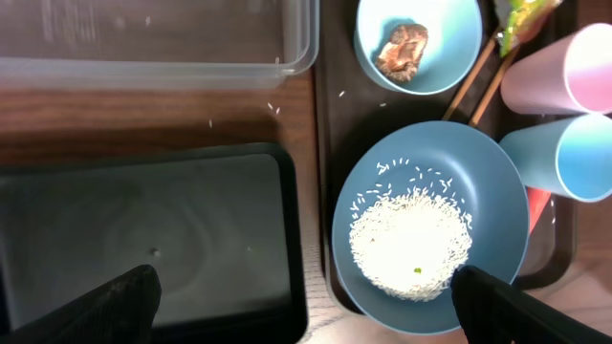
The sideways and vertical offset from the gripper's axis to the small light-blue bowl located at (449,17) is 0.139 metres to the right and 0.076 metres up.
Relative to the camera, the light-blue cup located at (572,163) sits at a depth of 0.295 metres.
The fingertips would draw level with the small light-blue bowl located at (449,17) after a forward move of 0.267 metres.
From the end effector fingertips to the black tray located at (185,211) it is 0.229 metres.
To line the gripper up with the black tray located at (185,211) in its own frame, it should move 0.115 metres to the left and 0.090 metres down.
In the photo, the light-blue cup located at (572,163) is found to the right of the gripper.
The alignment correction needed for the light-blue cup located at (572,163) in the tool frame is 0.254 metres to the right and 0.050 metres down.
